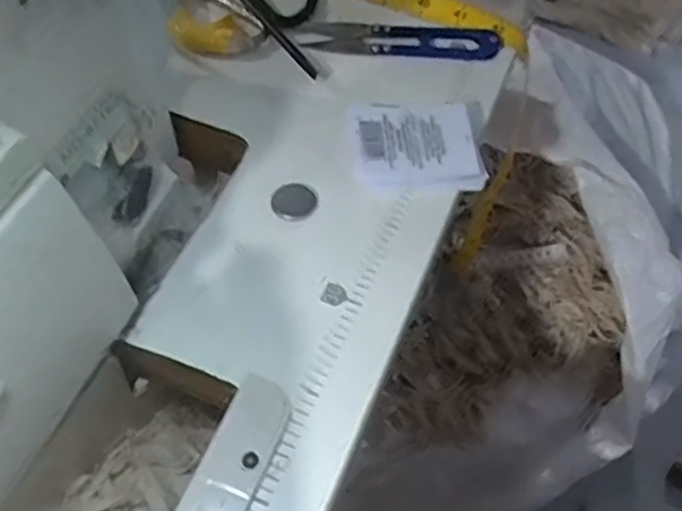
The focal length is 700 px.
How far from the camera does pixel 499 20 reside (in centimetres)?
43.8

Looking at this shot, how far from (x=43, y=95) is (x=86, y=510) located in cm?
17.7

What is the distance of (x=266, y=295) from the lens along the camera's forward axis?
323mm

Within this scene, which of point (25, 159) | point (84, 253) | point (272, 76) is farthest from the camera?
point (272, 76)

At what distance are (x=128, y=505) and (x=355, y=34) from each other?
0.959 ft

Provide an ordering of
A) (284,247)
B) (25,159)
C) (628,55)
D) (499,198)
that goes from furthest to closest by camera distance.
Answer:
(628,55)
(499,198)
(284,247)
(25,159)

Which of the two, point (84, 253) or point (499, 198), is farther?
point (499, 198)

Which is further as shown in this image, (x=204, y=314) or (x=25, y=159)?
(x=204, y=314)

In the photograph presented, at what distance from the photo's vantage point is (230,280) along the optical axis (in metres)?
0.327

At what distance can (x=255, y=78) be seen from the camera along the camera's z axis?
41.0cm

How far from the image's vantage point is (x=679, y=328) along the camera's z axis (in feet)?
2.987

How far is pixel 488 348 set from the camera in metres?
0.734

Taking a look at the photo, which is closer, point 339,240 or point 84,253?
point 84,253

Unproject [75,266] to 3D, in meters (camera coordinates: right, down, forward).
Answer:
(-0.101, 0.004, 0.265)

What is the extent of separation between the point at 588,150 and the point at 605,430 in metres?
0.283

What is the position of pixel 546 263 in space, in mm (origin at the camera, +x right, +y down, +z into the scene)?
(211, 9, 714)

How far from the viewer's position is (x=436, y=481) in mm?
770

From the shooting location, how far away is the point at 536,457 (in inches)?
28.85

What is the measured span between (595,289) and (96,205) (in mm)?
555

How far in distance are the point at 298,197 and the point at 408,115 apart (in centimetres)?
7.5

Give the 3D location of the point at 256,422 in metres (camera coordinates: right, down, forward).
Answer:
(-0.035, 0.069, 0.289)

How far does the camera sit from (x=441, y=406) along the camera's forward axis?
2.399ft

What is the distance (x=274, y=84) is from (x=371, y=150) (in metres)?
0.089
